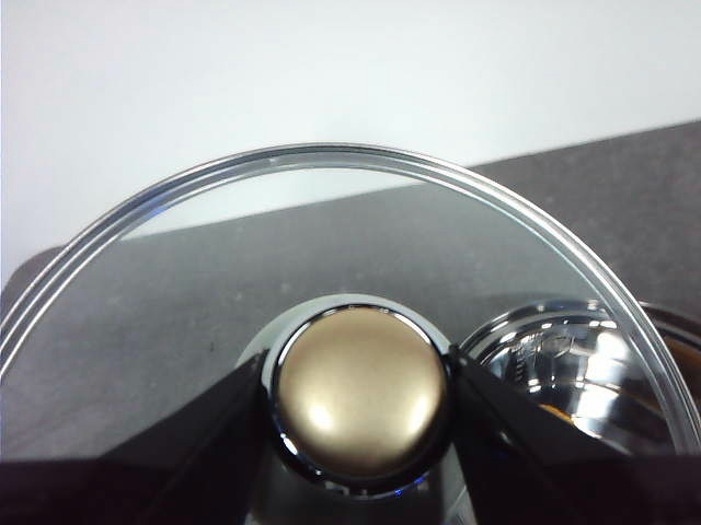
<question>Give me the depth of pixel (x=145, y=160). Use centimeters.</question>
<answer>Approximately 73.8 cm</answer>
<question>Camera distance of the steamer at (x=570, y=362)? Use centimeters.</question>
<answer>Approximately 41.3 cm</answer>
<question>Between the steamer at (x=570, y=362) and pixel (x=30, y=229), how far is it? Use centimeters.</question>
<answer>Approximately 79.6 cm</answer>
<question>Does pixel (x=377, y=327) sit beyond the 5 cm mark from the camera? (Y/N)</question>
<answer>Y</answer>
